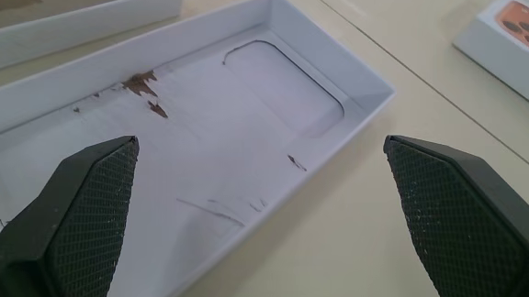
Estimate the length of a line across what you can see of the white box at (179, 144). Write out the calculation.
Physical size ~ 10.4 cm
Edge pixels: (98, 52), (254, 229)
Apparent size = sqrt((254 - 98)**2 + (229 - 52)**2) = 236 px
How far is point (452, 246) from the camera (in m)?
0.072
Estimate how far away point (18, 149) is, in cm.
14.8
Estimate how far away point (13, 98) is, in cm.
14.6
